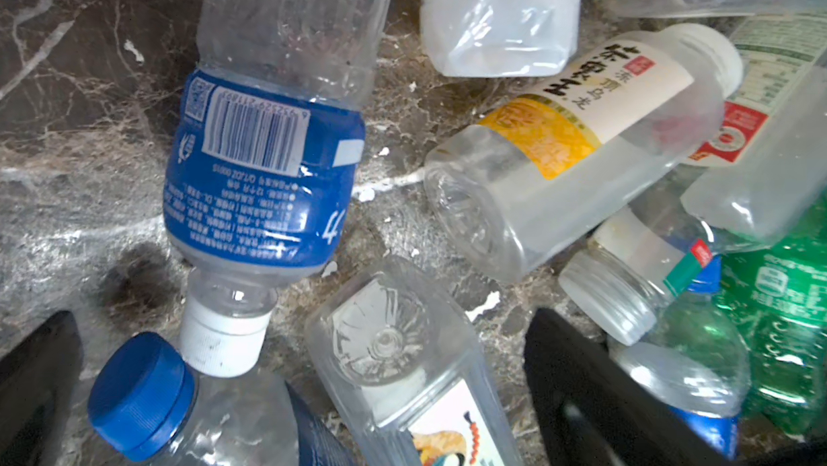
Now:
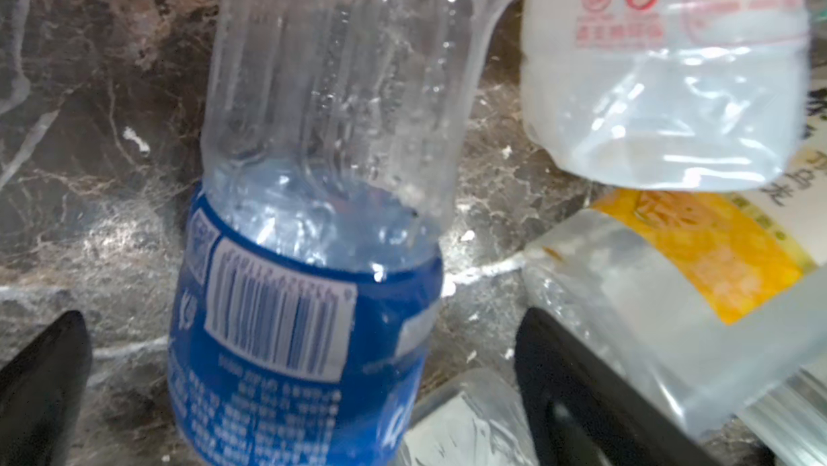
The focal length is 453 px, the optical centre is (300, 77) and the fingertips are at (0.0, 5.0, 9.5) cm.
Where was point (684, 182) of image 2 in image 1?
[516, 71]
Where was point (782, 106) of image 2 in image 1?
[566, 18]
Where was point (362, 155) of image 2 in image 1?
[314, 30]
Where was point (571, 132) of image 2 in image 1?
[450, 39]
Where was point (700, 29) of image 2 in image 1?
out of view
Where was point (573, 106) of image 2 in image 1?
[451, 21]
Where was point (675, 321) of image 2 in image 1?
[518, 180]
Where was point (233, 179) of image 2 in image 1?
[226, 47]
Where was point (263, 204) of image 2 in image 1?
[248, 59]
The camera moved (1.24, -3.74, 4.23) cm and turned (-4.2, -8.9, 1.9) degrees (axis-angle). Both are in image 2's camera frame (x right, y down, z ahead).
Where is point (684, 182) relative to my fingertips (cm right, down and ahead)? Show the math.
Match in image 1: (516, 71)
Lens distortion: small
With the camera's turn undone = (516, 71) rotated by (4.2, 8.9, -1.9) degrees = (610, 26)
Parallax in y = 26 - 182 = -156 px
Pixels from centre = 26 - 77 = -51 px
Depth = (focal length * move down - pixels from centre * move ahead) / parallax = (453 * (-3.74) - (-51) * 4.23) / (-156) = (-1694.22 - (-215.73)) / (-156) = -1478.49 / (-156) = 9.5 cm
Right of the camera: about 8.1 cm
Down from the camera: about 2.0 cm
From the fingertips = (right, down, depth) - fingertips = (8.1, 2.0, 9.5) - (0.0, 5.0, 9.5) = (8.1, -3.0, 0.0) cm
Between the fingers? no
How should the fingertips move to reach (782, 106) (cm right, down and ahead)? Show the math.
Match in image 1: (566, 18)
Lens distortion: small
With the camera's turn undone = (566, 18) rotated by (4.2, 8.9, -1.9) degrees = (673, -36)
Parallax in y = -36 - 106 = -142 px
Pixels from centre = -36 - 77 = -113 px
Depth = (focal length * move down - pixels from centre * move ahead) / parallax = (453 * (-3.74) - (-113) * 4.23) / (-142) = (-1694.22 - (-477.99)) / (-142) = -1216.23 / (-142) = 8.6 cm
Right of the camera = (x - centre x) * depth / focal length = (782 - 300) * 8.6 / 453 = 9.2 cm
Down from the camera = (y - centre y) * depth / focal length = (106 - 77) * 8.6 / 453 = 0.6 cm
From the fingertips = (right, down, depth) - fingertips = (9.2, 0.6, 8.6) - (0.0, 5.0, 9.5) = (9.2, -4.4, -0.9) cm
Between the fingers? no
